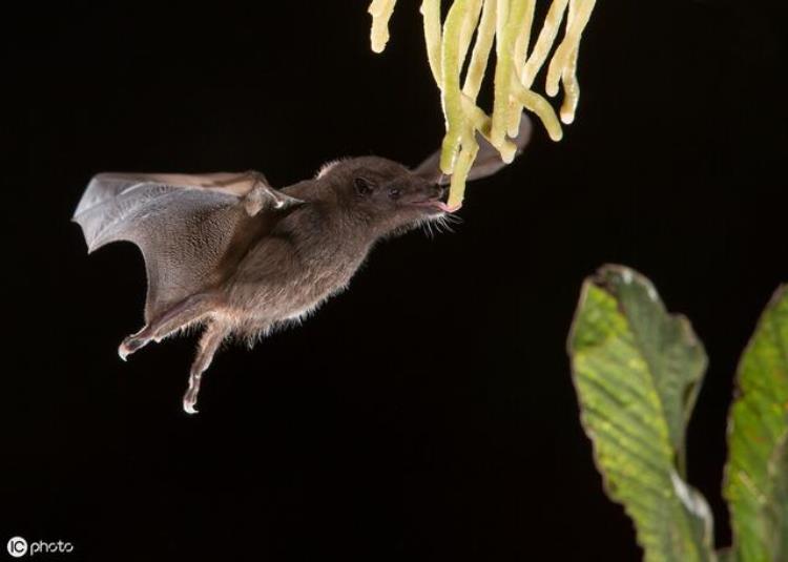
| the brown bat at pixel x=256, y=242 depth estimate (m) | 0.37 |
